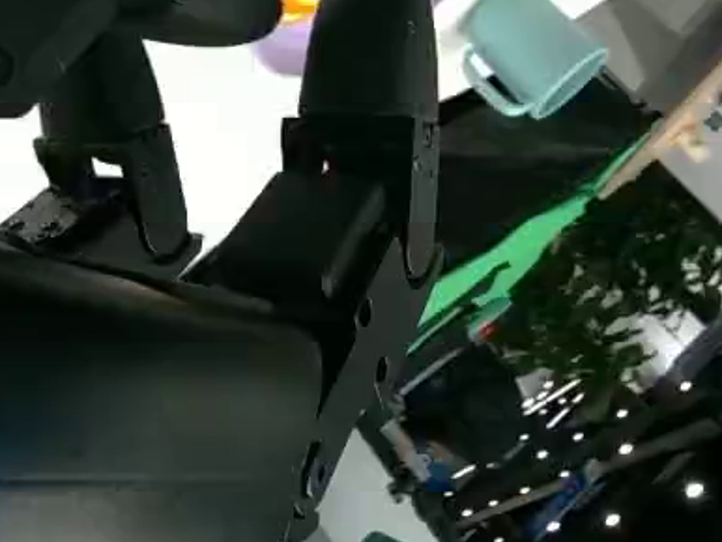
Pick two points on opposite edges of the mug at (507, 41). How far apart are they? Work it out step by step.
Real size ≈ 11.5 cm
Opposite edges: (469, 9), (572, 96)
Size in pixels = √((572 - 469)² + (96 - 9)²) = 135 px
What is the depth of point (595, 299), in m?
4.254
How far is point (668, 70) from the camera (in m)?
2.230
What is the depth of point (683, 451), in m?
5.040
